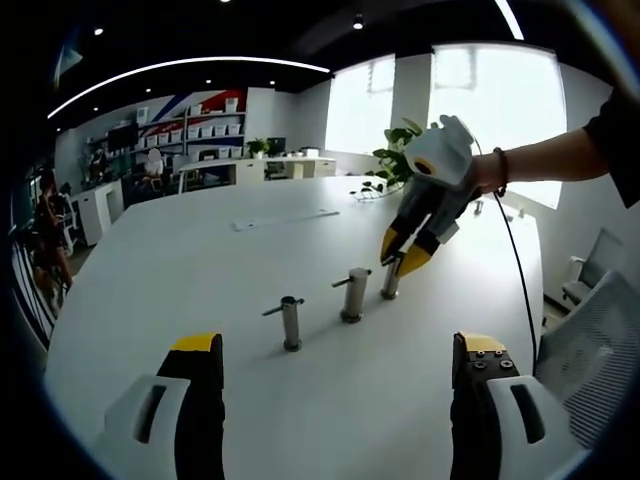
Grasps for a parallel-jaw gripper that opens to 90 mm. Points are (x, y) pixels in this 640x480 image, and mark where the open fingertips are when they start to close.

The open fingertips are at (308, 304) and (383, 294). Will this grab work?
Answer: Yes

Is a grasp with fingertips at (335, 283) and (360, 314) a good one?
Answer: Yes

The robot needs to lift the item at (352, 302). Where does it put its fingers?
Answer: [[326, 290], [381, 295]]

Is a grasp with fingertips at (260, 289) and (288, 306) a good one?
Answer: No

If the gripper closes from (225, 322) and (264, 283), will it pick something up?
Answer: No

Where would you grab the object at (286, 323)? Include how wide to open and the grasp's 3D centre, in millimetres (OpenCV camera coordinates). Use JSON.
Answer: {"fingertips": [[272, 316], [306, 336]], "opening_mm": 41, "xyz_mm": [-41, 76, 182]}

